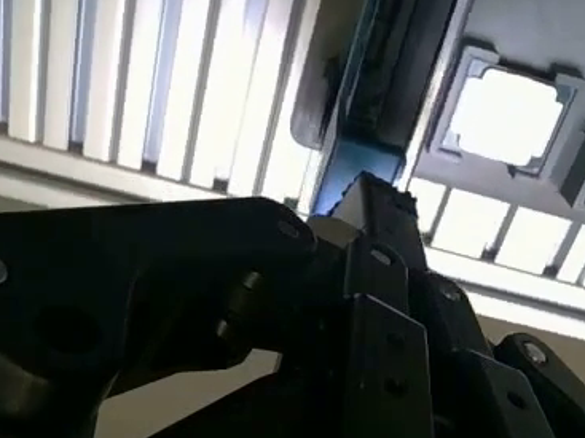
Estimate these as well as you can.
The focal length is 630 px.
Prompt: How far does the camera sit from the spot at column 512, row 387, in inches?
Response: 3.7 inches

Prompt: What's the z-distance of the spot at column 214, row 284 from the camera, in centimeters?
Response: 10.1 centimeters

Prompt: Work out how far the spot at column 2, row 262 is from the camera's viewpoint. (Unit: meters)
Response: 0.080 meters

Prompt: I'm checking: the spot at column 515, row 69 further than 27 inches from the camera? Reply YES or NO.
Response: NO

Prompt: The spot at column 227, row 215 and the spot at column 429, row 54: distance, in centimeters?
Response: 8.2 centimeters

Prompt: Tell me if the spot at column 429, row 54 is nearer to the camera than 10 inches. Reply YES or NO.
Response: YES

